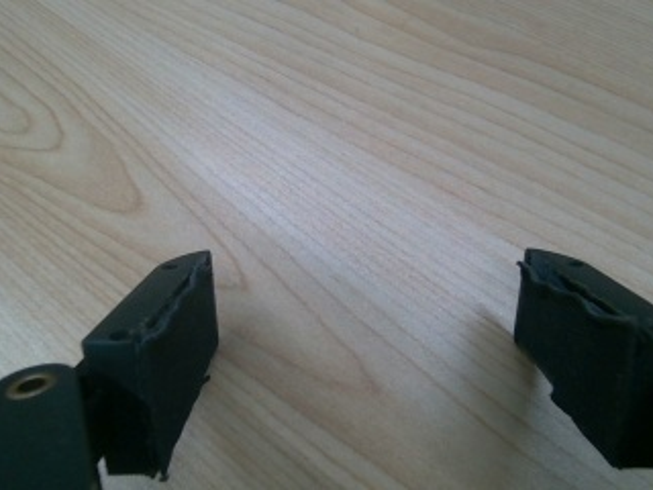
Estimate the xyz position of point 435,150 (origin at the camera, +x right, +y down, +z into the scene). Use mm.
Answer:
(34, -30, 138)

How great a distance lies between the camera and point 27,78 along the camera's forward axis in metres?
0.151

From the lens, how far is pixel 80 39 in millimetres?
162

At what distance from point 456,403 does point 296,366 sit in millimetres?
38

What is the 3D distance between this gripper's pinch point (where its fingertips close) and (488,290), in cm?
3.3

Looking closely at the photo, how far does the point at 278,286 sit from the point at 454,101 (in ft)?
0.288

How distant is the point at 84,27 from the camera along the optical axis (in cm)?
16.5

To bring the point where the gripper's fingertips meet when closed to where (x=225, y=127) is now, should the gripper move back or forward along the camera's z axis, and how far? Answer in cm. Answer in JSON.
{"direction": "forward", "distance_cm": 2.9}

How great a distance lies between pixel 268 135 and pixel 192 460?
0.305ft

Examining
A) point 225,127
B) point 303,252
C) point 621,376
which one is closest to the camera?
point 621,376

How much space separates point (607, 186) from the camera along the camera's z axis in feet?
0.433

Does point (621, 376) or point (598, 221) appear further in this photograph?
point (598, 221)

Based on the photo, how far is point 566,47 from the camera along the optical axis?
16.3 cm

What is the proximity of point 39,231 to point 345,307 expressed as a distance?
3.39 inches

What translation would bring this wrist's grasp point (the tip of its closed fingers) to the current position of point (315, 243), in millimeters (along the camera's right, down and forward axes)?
(-13, -7, 9)

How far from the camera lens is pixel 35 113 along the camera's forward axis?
0.143 m

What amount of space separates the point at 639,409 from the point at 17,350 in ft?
0.412

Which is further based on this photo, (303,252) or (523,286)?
(303,252)

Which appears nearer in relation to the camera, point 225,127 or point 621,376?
point 621,376

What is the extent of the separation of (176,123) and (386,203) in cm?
7.2

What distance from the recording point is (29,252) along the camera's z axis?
11.8 centimetres

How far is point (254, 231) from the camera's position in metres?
0.123

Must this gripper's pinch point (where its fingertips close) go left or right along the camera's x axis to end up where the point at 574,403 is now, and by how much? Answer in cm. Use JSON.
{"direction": "right", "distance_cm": 3.2}

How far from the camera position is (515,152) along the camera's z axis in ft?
0.453

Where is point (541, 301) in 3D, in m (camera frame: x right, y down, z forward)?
(0.039, 0.010, 0.080)

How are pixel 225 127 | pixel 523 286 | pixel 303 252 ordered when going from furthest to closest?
pixel 225 127
pixel 303 252
pixel 523 286

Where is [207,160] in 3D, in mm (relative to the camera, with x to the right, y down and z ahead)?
(-36, -26, 135)
